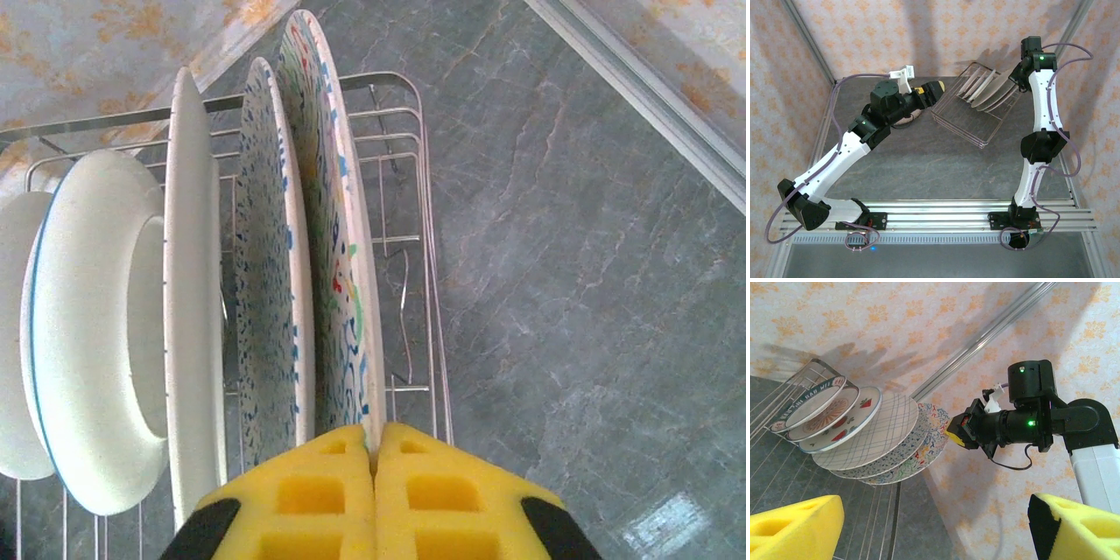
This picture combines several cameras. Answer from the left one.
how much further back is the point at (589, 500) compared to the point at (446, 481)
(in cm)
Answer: 25.1 cm behind.
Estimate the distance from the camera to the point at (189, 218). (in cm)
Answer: 15.2 cm, roughly.
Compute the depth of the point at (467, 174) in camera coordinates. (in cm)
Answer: It's about 35.5 cm away.
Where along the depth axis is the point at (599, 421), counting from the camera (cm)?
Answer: About 32.4 cm.
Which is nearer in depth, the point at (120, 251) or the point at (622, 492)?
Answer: The point at (120, 251) is closer.
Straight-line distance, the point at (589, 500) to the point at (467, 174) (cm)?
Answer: About 25.4 cm, straight-line.
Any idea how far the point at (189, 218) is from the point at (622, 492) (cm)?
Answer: Approximately 33.5 cm.
